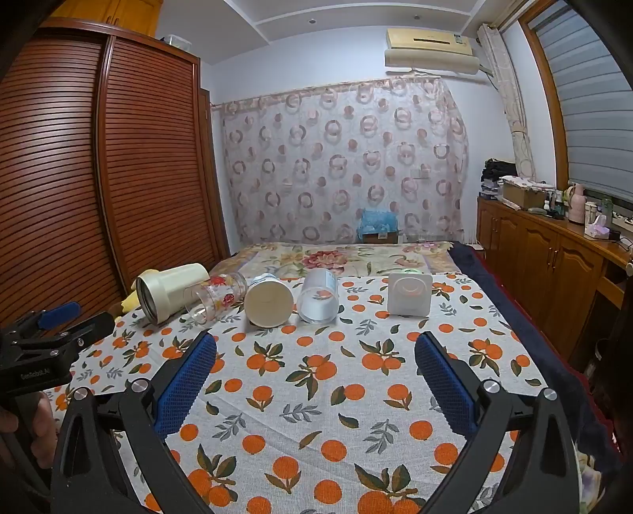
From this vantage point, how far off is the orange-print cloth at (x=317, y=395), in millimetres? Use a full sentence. The orange-print cloth at (x=317, y=395) is at a depth of 219 mm.
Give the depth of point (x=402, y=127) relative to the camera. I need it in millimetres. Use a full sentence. Seen from the camera, point (x=402, y=127) lies at a depth of 1801 mm.
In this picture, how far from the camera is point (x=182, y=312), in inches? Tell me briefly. The depth of point (x=182, y=312) is 15.9 in.
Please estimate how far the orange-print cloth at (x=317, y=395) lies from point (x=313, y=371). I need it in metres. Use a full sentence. In the real scene, the orange-print cloth at (x=317, y=395) and point (x=313, y=371) are separated by 0.037 m, point to point.
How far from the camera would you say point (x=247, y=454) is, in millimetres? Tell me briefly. Point (x=247, y=454) is at a depth of 156 mm.
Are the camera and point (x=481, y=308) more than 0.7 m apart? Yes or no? no
